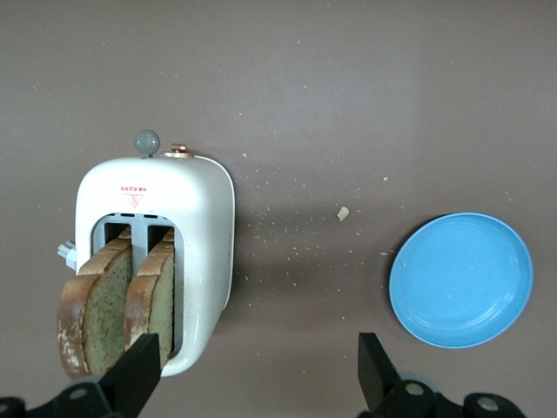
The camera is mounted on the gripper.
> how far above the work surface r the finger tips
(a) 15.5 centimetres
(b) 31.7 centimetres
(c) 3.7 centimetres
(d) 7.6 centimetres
b
